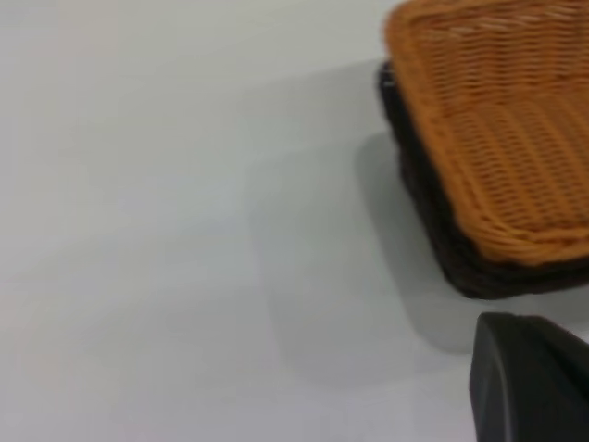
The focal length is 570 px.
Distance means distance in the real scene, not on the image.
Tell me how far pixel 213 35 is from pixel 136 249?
0.255 meters

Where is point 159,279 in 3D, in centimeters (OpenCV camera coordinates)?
(-10.4, 4.5, 44.2)

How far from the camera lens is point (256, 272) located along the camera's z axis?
44.2cm

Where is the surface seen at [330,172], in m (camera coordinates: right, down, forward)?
(0.031, -0.042, 0.492)

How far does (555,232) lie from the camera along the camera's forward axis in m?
0.297

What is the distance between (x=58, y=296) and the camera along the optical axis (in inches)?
17.21

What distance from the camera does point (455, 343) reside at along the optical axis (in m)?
0.410

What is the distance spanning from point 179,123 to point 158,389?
244 mm

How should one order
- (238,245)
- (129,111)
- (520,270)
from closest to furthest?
(520,270) → (238,245) → (129,111)

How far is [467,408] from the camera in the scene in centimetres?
38.6

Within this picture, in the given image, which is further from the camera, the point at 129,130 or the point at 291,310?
the point at 129,130

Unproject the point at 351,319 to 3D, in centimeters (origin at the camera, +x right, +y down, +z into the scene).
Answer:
(4.2, 7.3, 42.0)

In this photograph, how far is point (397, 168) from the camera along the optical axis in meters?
0.493

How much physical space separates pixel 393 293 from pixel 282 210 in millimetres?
114

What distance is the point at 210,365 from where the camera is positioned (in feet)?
1.327

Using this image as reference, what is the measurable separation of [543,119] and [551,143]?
0.023 meters

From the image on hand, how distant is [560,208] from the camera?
0.398m

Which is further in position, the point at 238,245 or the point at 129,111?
the point at 129,111

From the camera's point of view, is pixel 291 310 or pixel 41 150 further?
pixel 41 150

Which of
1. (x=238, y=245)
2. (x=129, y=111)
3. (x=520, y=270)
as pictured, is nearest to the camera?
(x=520, y=270)

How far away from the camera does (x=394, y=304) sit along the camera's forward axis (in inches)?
16.78

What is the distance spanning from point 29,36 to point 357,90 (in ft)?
1.122

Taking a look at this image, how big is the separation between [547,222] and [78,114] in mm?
413
